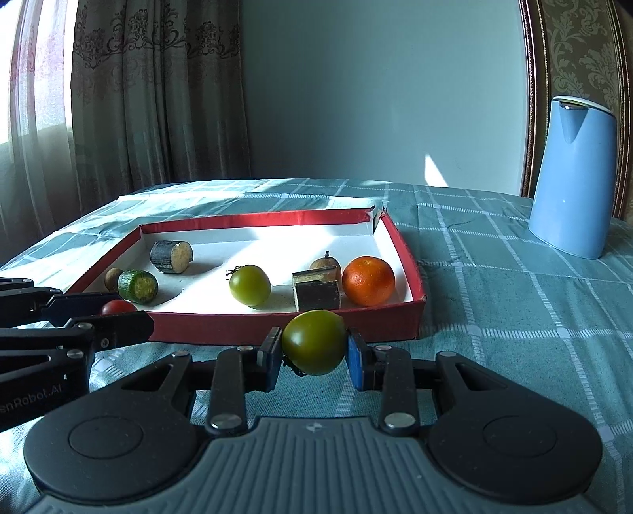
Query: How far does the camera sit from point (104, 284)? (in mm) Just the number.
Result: 271
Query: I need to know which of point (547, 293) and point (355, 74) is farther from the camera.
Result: point (355, 74)
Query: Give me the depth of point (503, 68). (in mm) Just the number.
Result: 686
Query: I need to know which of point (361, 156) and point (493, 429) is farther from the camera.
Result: point (361, 156)
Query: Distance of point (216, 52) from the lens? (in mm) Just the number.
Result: 1046
